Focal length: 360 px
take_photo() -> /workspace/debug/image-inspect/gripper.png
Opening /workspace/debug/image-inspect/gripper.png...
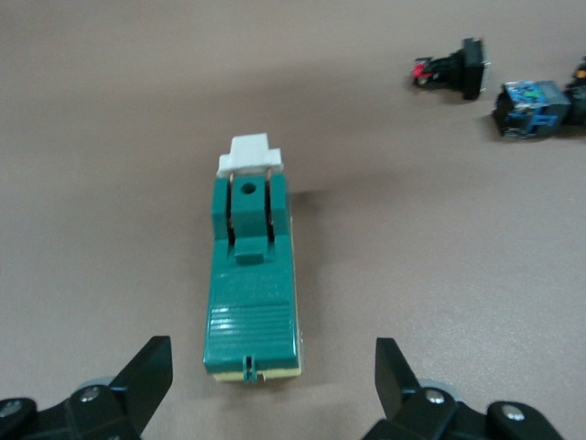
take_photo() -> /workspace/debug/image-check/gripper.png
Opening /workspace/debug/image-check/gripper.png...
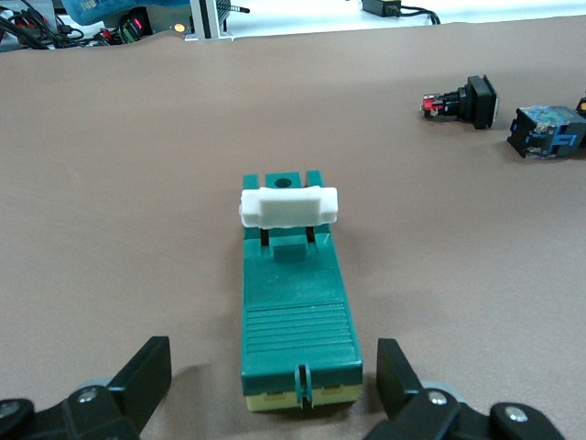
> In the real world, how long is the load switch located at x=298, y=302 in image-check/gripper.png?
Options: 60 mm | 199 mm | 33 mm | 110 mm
110 mm
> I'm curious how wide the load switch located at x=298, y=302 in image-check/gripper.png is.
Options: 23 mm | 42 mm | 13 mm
42 mm
